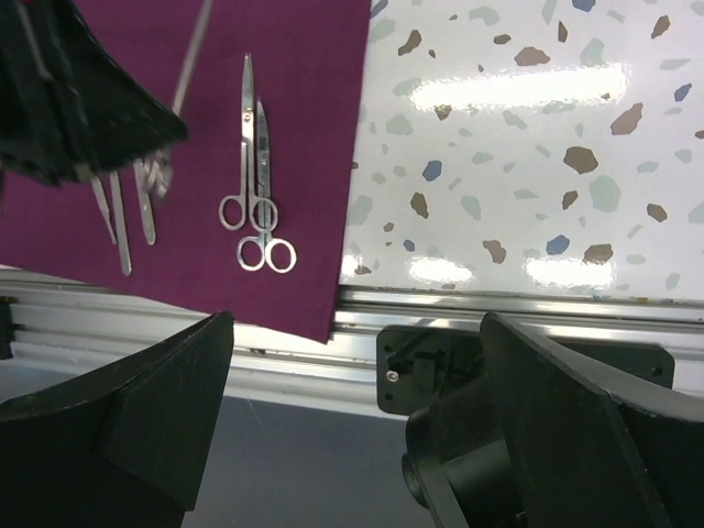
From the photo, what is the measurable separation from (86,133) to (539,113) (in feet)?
0.869

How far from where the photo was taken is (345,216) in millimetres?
332

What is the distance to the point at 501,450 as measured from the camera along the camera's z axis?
0.612 feet

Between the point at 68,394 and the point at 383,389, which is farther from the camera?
the point at 383,389

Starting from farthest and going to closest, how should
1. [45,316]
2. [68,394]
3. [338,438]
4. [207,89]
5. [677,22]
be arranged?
[45,316] → [338,438] → [207,89] → [677,22] → [68,394]

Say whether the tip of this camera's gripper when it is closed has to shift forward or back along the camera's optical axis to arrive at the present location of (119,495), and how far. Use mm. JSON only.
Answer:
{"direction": "back", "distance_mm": 70}

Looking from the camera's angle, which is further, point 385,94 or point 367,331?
point 367,331

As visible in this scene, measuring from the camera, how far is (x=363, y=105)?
31.3cm

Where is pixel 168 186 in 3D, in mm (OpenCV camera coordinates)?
(-166, -73, 372)

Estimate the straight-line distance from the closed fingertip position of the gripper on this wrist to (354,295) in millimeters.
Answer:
196

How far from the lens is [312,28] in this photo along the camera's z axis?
1.022 feet

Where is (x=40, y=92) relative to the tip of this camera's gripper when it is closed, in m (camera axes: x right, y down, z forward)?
(-0.137, -0.095, 0.035)

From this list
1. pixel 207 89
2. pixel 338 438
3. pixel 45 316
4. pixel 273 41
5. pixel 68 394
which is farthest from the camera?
pixel 45 316

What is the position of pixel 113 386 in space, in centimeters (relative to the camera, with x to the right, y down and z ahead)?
(-4.7, 2.2, 8.2)

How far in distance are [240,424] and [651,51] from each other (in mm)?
421

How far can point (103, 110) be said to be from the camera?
228 mm

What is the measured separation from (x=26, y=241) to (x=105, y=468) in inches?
18.41

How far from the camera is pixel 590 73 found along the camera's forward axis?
0.883 ft

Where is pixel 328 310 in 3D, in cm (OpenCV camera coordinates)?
(-2.6, 3.2, 34.7)

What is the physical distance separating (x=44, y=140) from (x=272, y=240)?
0.585ft

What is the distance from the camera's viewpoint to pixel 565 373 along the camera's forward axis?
0.090 meters

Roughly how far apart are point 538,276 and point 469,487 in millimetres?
164

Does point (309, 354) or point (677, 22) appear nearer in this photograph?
point (677, 22)

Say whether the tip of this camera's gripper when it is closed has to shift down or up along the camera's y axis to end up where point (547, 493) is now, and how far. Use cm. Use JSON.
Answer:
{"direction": "down", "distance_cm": 3.3}

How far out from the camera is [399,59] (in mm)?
300

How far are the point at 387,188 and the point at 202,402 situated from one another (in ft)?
0.757

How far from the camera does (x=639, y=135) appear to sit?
0.880 ft
